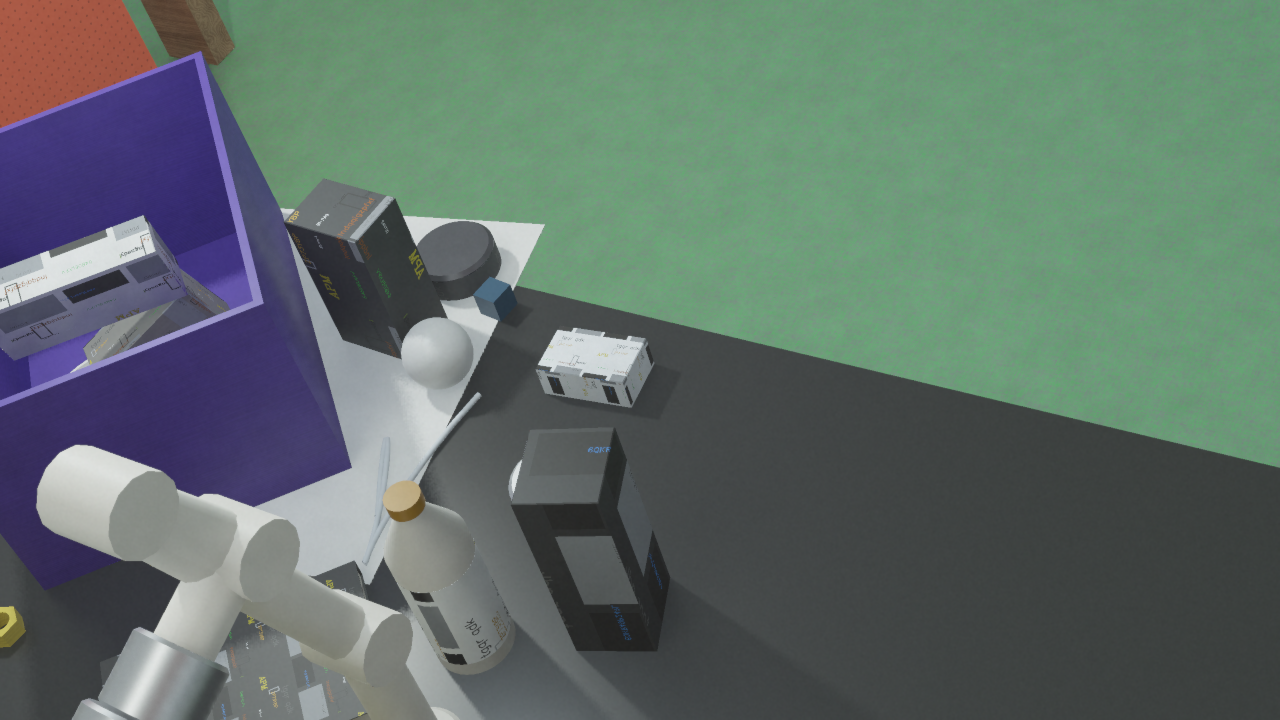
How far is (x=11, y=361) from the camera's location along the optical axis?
1.862m

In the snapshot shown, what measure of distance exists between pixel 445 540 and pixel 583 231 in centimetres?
176.4

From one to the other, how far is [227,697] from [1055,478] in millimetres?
706

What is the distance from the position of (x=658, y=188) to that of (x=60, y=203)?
1438 millimetres

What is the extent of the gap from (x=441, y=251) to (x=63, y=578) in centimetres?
47.2

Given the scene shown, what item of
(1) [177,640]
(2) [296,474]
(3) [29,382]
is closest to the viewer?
(1) [177,640]

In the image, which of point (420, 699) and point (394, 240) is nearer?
point (420, 699)

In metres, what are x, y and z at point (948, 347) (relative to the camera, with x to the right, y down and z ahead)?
(0.462, -0.019, 2.794)

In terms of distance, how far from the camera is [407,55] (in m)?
3.629

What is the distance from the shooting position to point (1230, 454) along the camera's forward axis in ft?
8.347

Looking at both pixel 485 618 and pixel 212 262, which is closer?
pixel 485 618

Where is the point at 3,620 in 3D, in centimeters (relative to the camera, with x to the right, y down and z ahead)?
(-57.5, 23.5, 168.4)

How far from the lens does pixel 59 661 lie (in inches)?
64.69

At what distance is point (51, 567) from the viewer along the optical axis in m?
1.687

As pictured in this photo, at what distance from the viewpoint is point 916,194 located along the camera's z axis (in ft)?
9.954

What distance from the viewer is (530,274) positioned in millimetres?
3118

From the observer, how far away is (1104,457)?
153.1 cm
